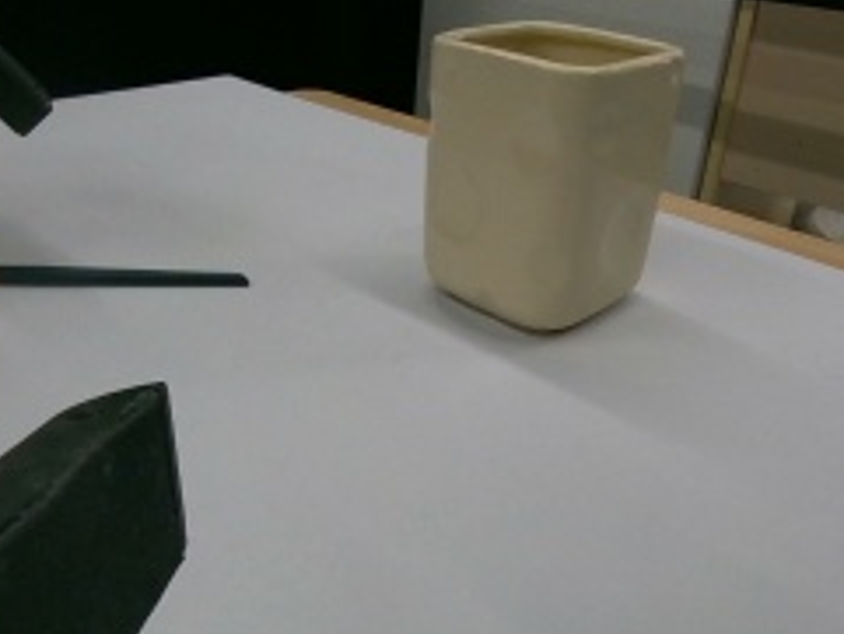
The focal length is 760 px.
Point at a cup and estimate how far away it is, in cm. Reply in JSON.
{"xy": [548, 169], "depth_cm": 27.2}
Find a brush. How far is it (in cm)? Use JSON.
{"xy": [54, 271], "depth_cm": 33.1}
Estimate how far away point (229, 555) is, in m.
0.20
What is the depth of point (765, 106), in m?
1.40
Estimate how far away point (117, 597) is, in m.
0.08
